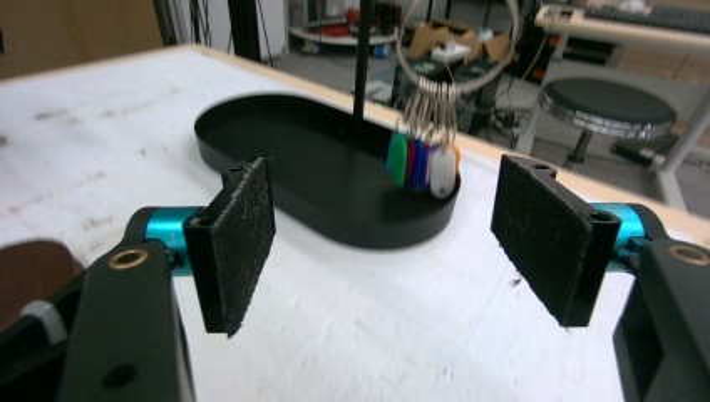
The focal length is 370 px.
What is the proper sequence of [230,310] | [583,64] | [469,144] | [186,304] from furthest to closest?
[583,64], [469,144], [186,304], [230,310]

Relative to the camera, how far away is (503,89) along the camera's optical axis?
7.740 feet

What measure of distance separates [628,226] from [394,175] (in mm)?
265

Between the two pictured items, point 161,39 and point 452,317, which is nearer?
point 452,317

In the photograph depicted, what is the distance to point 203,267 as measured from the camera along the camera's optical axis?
7.4 cm

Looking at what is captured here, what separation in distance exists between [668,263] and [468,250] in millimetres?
238

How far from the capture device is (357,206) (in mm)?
332

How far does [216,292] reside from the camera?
0.250 feet

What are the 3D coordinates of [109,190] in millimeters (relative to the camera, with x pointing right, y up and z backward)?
(-227, 10, -335)

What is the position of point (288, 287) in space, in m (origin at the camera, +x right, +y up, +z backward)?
(-0.047, -0.062, -0.258)

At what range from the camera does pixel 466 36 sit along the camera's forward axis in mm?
2324

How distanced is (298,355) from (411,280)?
97 millimetres

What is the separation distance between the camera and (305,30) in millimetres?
2749

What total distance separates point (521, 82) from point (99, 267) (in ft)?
9.442

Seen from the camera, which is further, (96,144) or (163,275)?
(96,144)

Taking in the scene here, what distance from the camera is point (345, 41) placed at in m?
2.629

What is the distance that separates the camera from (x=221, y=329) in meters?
0.080

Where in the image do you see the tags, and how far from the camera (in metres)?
(422, 164), 0.321 metres
